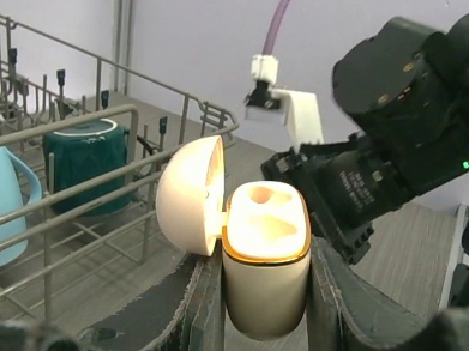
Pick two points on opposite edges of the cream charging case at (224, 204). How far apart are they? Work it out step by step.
Physical size ≈ 5.1 cm
Edge pixels: (180, 148), (304, 307)
Apparent size = √((304 - 180)² + (307 - 148)²) = 202 px
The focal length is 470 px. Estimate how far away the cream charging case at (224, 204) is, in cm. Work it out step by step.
Depth = focal length · physical size / apparent size = 470 · 5.1 / 202 = 11.9 cm
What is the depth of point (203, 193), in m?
0.11
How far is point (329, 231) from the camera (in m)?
0.34
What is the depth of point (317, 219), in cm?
33.7
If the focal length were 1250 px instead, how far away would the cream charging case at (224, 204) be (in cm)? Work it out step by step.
Depth = focal length · physical size / apparent size = 1250 · 5.1 / 202 = 31.6 cm
